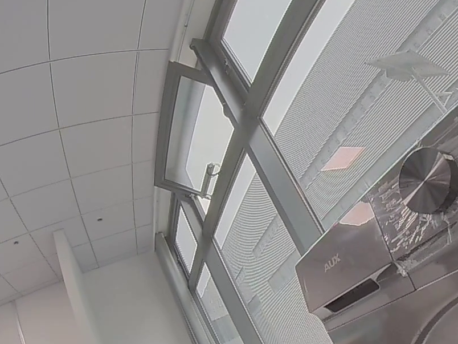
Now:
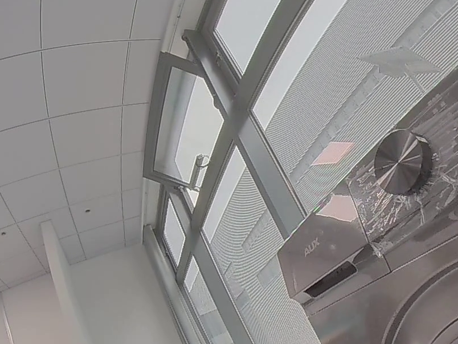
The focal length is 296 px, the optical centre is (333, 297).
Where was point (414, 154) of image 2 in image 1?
[441, 172]
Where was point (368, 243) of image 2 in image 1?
[392, 261]
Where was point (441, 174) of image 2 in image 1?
out of view
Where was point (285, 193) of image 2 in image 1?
[297, 201]
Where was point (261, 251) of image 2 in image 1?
[272, 257]
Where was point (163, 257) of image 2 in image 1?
[175, 264]
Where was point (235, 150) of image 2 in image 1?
[246, 157]
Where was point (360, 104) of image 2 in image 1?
[371, 110]
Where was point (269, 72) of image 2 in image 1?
[278, 79]
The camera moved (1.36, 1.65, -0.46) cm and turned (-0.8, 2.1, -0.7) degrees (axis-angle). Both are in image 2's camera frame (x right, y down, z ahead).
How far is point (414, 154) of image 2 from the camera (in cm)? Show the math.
In image 1: (441, 172)
Lens distortion: too large to triangulate
Depth ≈ 23.2 cm
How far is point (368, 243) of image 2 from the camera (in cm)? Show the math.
In image 1: (392, 261)
Lens distortion: small
Corrected for the turn = (392, 261) rotated by (0.8, -2.1, 0.7) degrees = (381, 258)
Parallax in y = 258 − 243 = 15 px
Pixels from centre = 258 − 297 = -39 px
Depth = (focal length × move down − pixels from centre × move ahead) / parallax = (296 × 1.65 − (-39) × (-0.46)) / 15 = (488.4 − 17.94) / 15 = 470.46 / 15 = 31.4 cm
